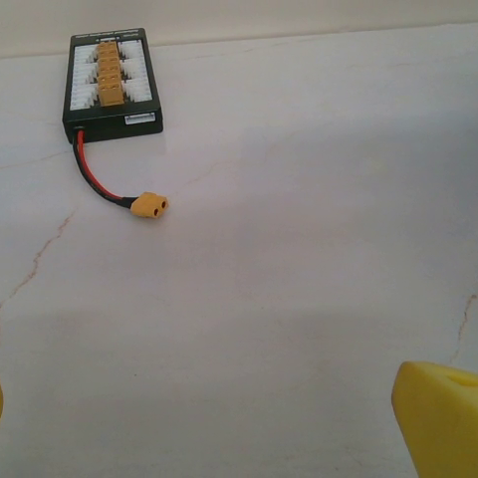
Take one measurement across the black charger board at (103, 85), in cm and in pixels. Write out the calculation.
True span ≈ 6.6 cm
Endpoints: (65, 91), (154, 79)
Span in pixels = √((154 - 65)² + (91 - 79)²) = 90 px
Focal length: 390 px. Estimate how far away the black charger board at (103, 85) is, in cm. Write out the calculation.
Distance from the camera = focal length · true span / span in pixels = 390 · 6.6 / 90 = 28.6 cm
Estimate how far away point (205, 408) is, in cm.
15.3
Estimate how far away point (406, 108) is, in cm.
28.2
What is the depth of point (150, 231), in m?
0.21
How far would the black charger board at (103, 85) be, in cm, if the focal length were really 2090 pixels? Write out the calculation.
Distance from the camera = focal length · true span / span in pixels = 2090 · 6.6 / 90 = 153.3 cm
